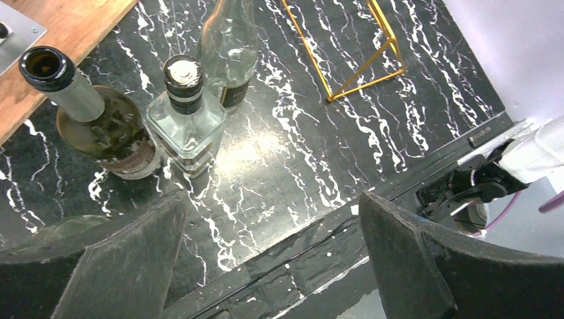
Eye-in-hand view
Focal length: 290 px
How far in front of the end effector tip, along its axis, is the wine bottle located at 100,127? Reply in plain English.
4.2 inches in the pointing direction.
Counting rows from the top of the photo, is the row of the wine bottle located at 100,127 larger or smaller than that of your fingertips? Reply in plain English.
The row number is smaller for the wine bottle located at 100,127.
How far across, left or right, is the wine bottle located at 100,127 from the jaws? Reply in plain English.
Looks like 6.2 inches left.
